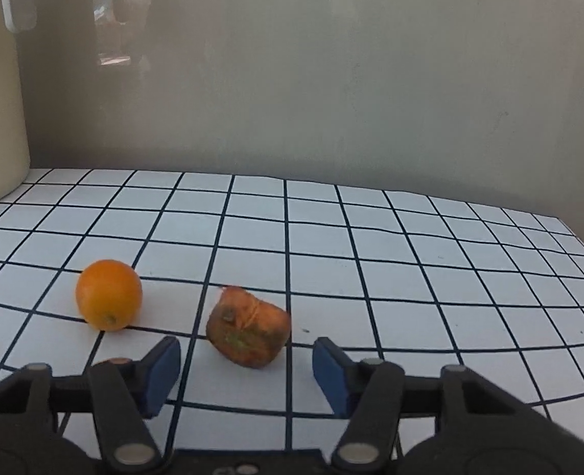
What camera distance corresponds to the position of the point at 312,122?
1.129ft

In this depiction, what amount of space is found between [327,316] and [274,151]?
0.203m

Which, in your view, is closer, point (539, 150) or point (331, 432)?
point (331, 432)

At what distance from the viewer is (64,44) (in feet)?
0.945

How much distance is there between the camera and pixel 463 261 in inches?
10.46

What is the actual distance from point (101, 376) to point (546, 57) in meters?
0.448

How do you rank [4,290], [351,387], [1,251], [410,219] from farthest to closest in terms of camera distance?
[410,219] → [1,251] → [4,290] → [351,387]

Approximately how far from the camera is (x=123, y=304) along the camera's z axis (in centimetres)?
16.0

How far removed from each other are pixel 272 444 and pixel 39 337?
12.6 centimetres

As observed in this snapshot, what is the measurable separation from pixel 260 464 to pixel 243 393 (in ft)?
0.345

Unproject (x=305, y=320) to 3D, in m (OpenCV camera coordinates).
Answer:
(0.008, 0.043, 0.197)

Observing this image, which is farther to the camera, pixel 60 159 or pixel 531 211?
pixel 531 211

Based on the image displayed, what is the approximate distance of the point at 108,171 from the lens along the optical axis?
32.8 cm

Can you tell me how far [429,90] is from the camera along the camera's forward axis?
0.327 m

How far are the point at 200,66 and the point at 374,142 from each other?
17.8 centimetres

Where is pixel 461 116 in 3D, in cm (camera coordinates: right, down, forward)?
(17.0, -12.0, 34.0)

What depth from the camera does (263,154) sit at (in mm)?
359

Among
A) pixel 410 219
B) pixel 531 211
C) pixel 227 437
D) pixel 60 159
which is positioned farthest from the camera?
pixel 531 211

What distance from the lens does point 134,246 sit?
23.3 centimetres

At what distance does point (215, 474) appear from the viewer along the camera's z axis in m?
0.050

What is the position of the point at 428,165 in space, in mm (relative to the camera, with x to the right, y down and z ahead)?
(140, -73, 366)

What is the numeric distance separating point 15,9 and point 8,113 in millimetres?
101

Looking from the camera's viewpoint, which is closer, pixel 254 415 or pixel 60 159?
pixel 254 415
